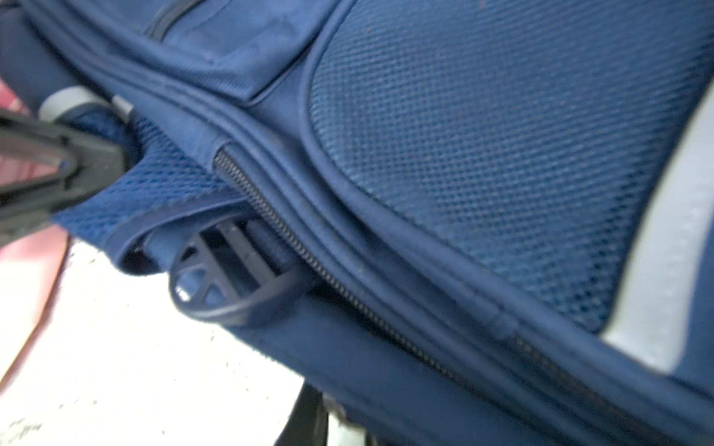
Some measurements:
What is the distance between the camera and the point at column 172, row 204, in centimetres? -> approx. 8 centimetres
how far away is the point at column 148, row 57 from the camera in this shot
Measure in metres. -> approx. 0.09 metres
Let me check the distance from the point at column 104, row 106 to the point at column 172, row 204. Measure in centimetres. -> approx. 5 centimetres
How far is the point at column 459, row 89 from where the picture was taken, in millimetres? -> approx. 69 millimetres
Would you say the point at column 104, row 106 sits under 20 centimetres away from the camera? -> yes
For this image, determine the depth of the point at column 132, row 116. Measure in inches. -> approx. 4 inches
